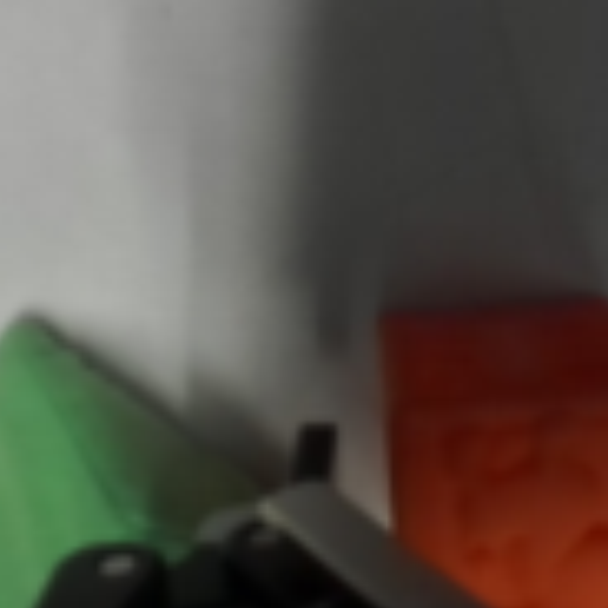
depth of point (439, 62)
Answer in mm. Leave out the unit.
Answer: 174
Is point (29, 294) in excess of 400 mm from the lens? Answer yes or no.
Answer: no
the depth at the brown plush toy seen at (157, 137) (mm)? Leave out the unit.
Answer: not found
